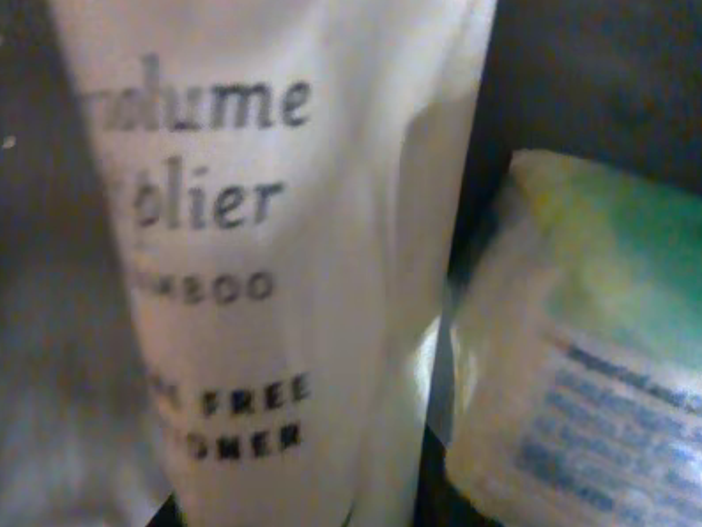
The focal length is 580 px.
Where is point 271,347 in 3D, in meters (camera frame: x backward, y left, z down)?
(-0.066, 0.009, 0.010)

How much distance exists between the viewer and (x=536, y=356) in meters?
0.089

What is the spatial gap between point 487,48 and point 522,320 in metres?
0.042

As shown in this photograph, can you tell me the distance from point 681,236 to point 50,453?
130 mm

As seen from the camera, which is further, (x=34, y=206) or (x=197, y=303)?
(x=34, y=206)

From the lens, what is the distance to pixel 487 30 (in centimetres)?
8.6

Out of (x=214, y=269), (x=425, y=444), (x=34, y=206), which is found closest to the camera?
(x=214, y=269)

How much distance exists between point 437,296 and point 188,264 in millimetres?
45

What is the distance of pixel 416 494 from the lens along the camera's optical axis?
74 millimetres

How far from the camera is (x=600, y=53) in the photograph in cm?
8.3

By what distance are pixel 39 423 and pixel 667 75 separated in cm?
13.4

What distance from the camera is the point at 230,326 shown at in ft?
0.210

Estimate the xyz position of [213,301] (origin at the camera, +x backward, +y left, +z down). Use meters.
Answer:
(-0.063, 0.015, 0.004)

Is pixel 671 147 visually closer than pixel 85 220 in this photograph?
Yes

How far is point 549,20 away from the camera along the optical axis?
0.083 m

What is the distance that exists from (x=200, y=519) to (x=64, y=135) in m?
0.075

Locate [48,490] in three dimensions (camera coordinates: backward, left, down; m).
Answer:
(-0.128, 0.068, 0.051)

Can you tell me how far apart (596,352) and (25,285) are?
0.104 meters

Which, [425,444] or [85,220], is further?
[85,220]

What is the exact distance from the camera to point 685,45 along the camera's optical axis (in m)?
0.082

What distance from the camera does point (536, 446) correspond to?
91 mm

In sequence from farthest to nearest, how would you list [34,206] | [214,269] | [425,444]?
1. [34,206]
2. [425,444]
3. [214,269]

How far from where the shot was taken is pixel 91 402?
0.119 metres
